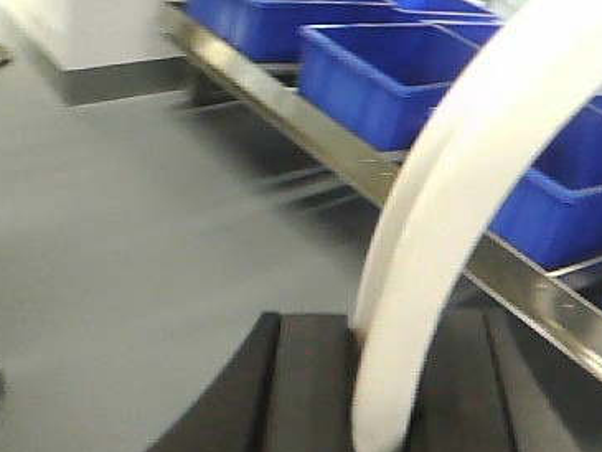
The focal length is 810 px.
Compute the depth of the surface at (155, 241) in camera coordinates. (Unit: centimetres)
198.5

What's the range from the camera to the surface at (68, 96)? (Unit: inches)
95.6

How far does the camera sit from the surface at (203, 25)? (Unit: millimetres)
2097

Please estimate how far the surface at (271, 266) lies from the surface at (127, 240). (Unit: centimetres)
34.2

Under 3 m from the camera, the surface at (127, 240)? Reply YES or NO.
YES.

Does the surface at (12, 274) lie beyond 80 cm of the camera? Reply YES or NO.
YES.

